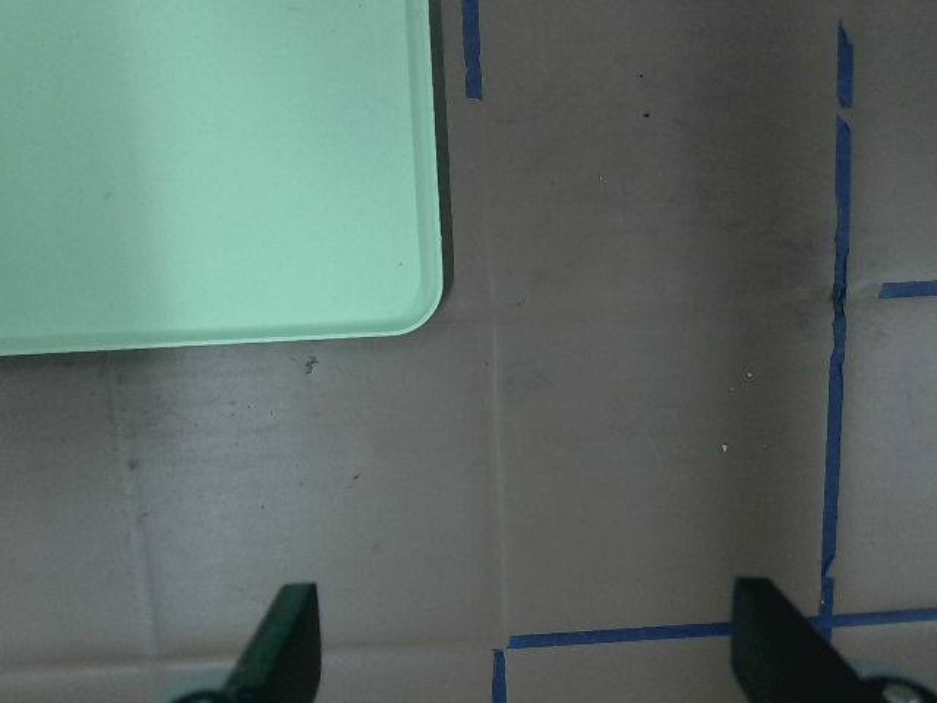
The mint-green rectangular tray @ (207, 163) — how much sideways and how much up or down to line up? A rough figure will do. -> The end effector points straight at the mint-green rectangular tray @ (207, 163) after shifting 18 cm to the left and 15 cm up.
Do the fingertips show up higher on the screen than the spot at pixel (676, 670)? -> Yes.
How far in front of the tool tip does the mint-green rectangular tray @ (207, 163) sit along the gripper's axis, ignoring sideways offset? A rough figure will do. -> To be level with the mint-green rectangular tray @ (207, 163), the gripper must still advance 28 cm.
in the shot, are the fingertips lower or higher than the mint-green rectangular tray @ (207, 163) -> The fingertips are lower in the shot.
